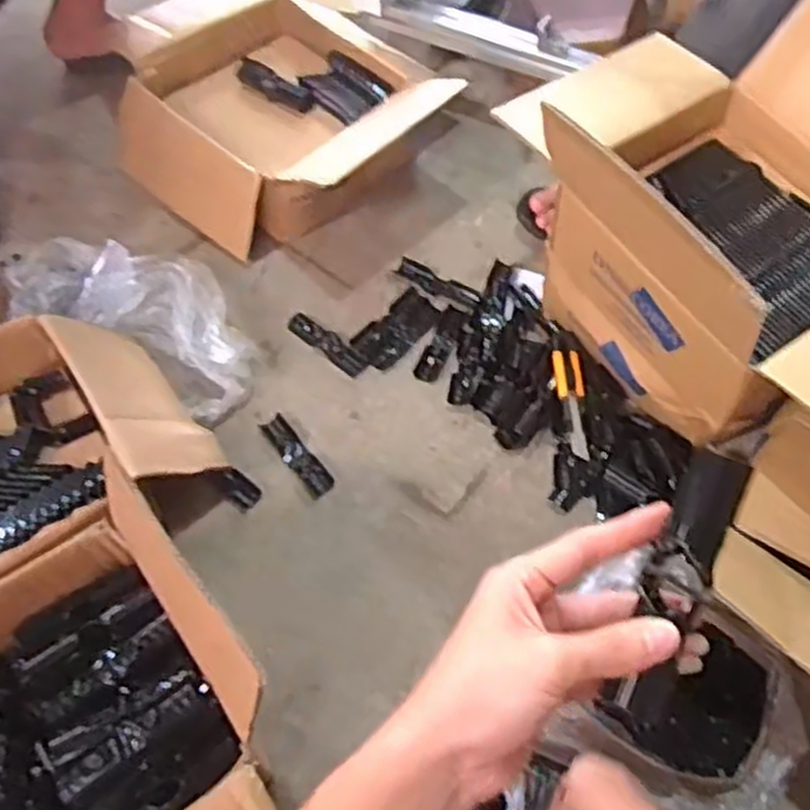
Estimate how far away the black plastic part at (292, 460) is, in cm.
101.9
